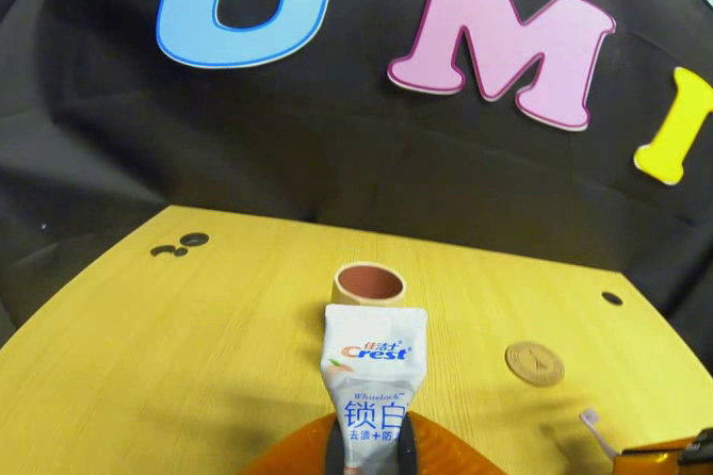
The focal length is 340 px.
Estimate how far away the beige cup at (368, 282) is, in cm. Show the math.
Real size ≈ 7.3 cm
Edge pixels: (332, 282), (406, 284)
Size in pixels = √((406 - 332)² + (284 - 282)²) = 74 px
Depth = focal length · real size / size in pixels = 340 · 7.3 / 74 = 33.5 cm
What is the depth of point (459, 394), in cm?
36.1
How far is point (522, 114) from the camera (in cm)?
46.9
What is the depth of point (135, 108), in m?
0.45
